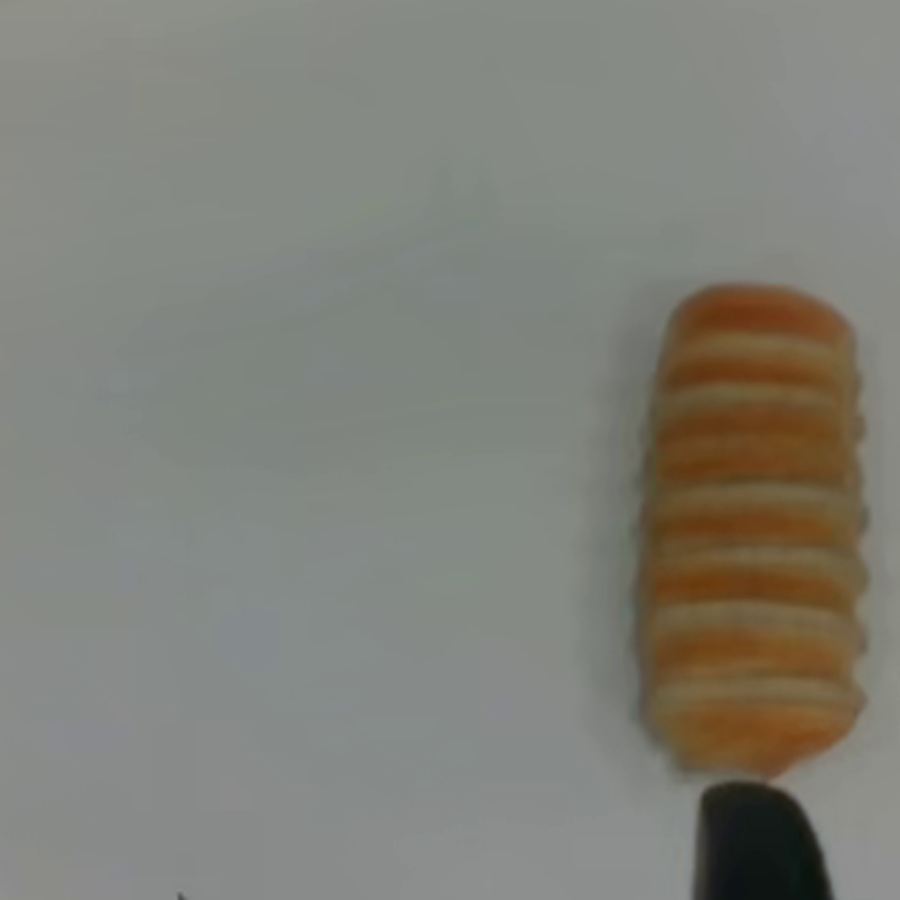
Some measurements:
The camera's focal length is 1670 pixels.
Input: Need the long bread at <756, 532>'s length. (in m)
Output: 0.148 metres
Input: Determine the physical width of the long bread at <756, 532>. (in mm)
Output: 64 millimetres
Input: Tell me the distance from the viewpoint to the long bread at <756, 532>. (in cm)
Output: 47.2 centimetres
